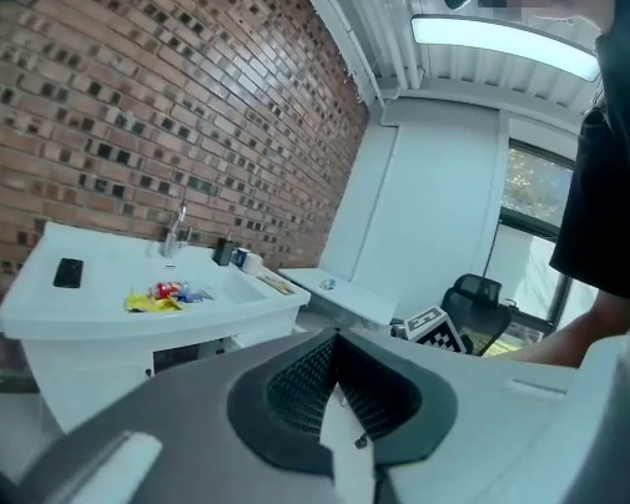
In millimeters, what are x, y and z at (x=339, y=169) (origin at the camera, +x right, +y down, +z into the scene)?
(222, -774, 1641)

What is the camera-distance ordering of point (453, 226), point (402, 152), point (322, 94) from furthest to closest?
point (402, 152)
point (453, 226)
point (322, 94)

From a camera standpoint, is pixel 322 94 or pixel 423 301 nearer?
pixel 322 94

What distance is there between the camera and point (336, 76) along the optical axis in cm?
112.8

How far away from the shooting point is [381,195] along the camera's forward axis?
161.6 centimetres

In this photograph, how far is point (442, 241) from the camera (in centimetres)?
131.0

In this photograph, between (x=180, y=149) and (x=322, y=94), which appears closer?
(x=180, y=149)

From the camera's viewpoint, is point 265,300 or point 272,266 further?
point 272,266

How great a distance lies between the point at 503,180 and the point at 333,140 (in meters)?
1.489

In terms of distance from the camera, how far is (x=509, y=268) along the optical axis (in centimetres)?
118.7

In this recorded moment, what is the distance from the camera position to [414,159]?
146.4cm

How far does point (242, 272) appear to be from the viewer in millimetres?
957

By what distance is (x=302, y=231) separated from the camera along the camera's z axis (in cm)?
154.1

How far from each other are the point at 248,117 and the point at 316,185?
2.456 ft

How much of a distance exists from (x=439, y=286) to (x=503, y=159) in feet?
4.130

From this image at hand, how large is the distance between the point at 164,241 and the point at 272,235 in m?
0.671

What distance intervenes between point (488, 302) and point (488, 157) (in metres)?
1.230

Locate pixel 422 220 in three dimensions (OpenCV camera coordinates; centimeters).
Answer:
(89.6, -26.3, 140.8)

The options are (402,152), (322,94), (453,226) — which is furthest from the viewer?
(402,152)

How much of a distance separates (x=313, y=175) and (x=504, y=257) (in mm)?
1856

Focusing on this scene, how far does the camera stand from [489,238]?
3.620ft

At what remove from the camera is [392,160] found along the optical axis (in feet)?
5.170

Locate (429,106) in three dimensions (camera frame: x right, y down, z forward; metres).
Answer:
(1.139, -1.489, 1.388)
